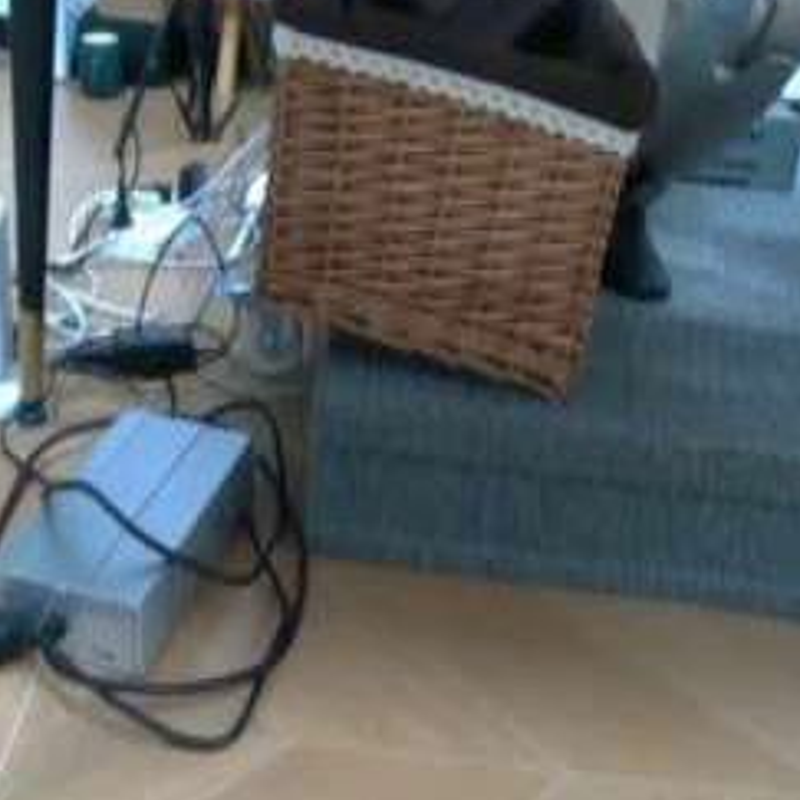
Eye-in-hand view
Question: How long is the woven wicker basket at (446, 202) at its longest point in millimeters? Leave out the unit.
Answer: 280

